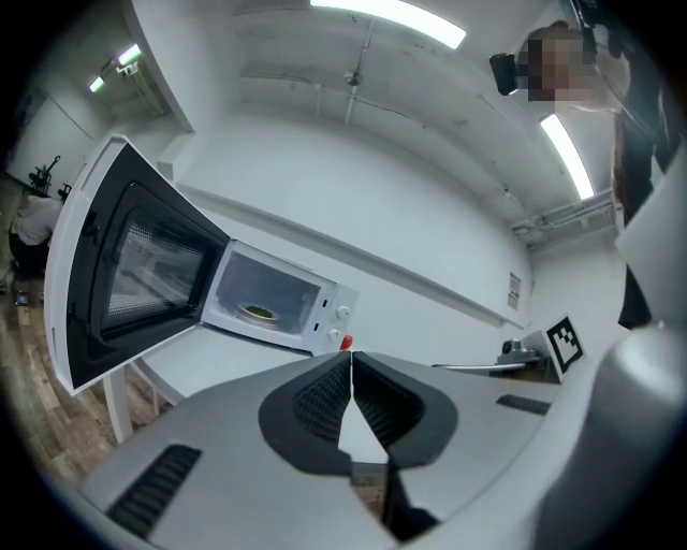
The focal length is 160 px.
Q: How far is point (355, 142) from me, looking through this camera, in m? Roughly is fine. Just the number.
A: 1.6
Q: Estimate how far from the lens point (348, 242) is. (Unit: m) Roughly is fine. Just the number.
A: 1.5
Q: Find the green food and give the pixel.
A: (259, 313)
